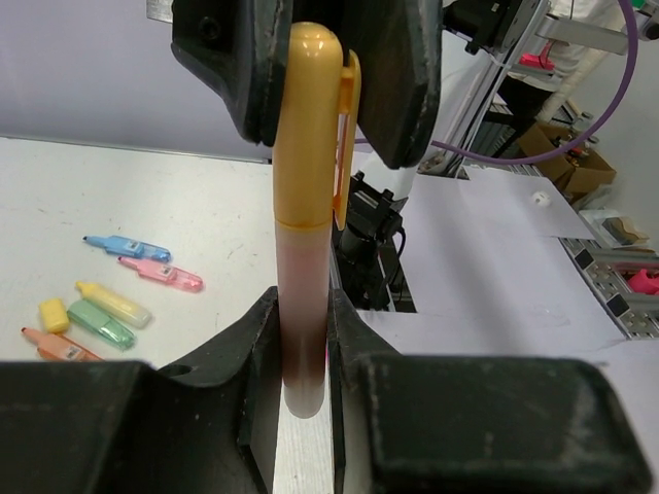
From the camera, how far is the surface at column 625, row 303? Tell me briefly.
Its depth is about 27.3 inches.

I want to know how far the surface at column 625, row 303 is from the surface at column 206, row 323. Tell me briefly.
They're about 27.4 inches apart.

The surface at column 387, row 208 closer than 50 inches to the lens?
yes

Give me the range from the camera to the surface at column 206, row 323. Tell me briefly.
Close to 19.9 inches.

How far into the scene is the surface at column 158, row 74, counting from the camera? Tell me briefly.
About 26.3 inches.

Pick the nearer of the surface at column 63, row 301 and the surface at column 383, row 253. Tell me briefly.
The surface at column 63, row 301, by the look of it.

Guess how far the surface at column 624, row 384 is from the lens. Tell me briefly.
Somewhere near 23.6 inches.

